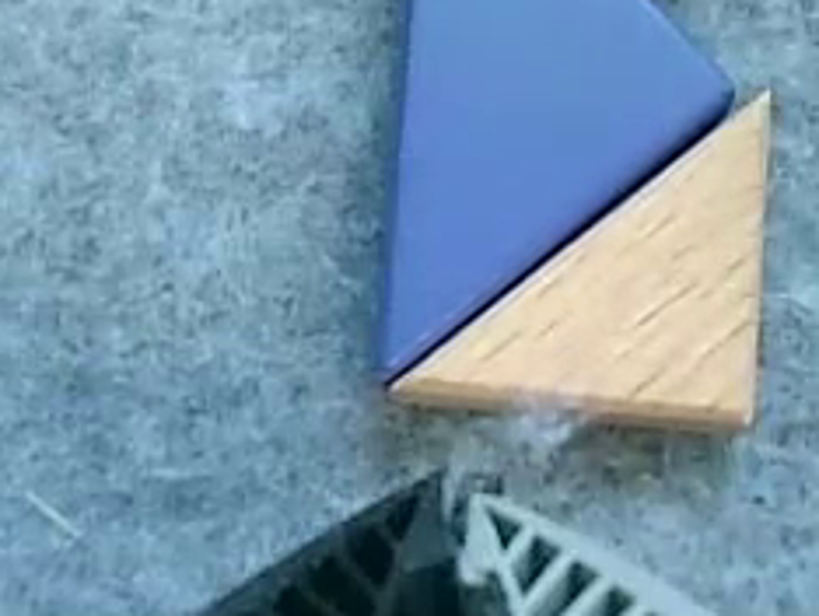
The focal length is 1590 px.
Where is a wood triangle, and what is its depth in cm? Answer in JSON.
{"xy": [621, 323], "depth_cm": 15.2}
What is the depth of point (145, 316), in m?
0.15
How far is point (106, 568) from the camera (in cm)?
14.8
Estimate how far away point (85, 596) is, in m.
0.15
